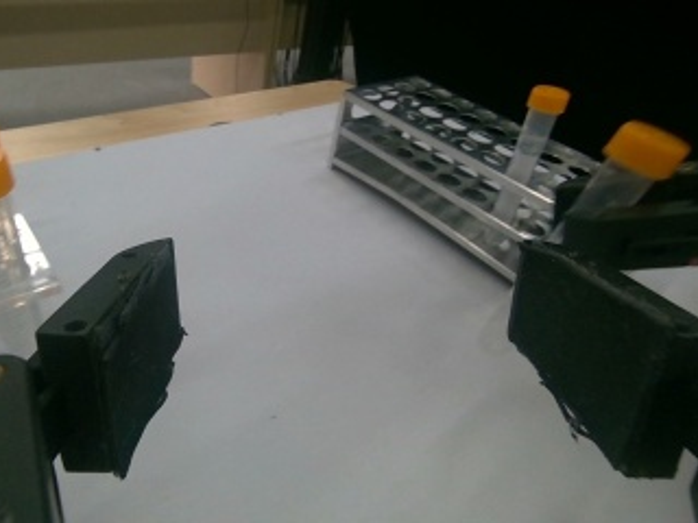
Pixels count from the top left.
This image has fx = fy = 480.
### Can I get the width of the orange cap at (648, 149)? (Unit: cm)
Looks like 2.1 cm.

### At what distance from the camera does the orange cap at (648, 149) appear? (Unit: cm)
15.1 cm.

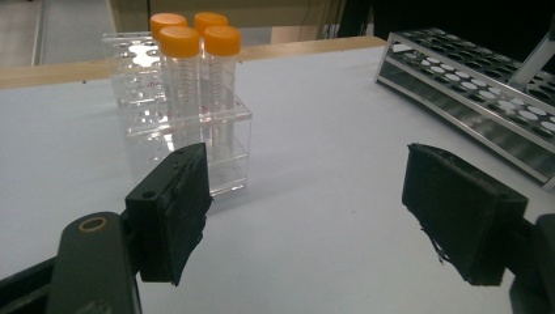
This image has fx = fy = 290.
### At what distance from the camera does the orange-capped tube at (162, 20) appear? (Unit: cm)
16.4 cm.

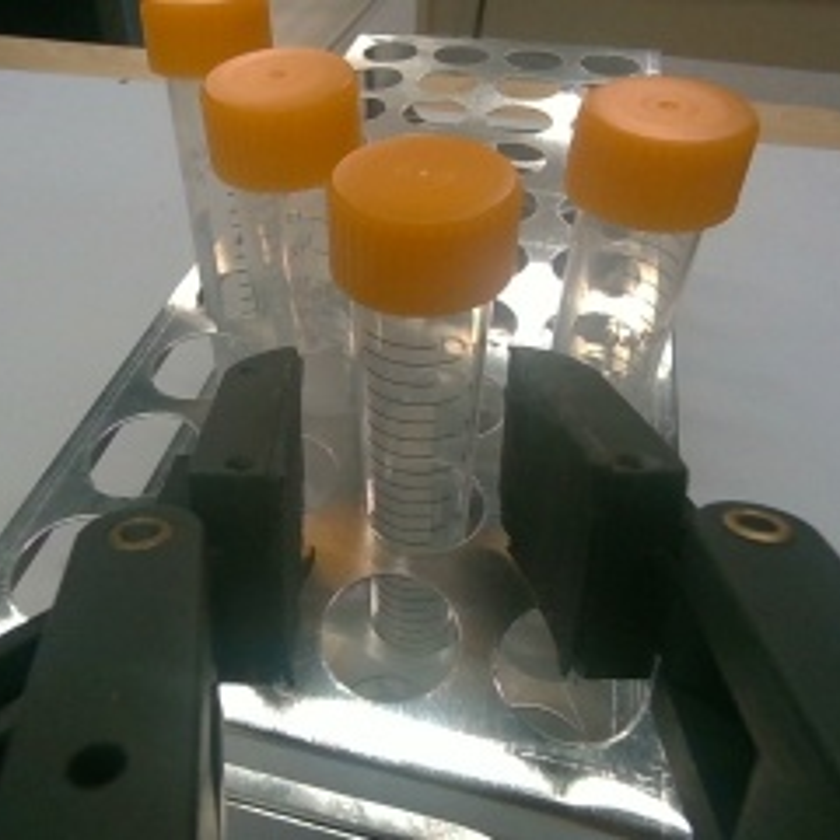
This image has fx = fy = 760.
### At what distance from the camera does the orange screw cap at (281, 96) appear? (Unit: cm)
9.5 cm.

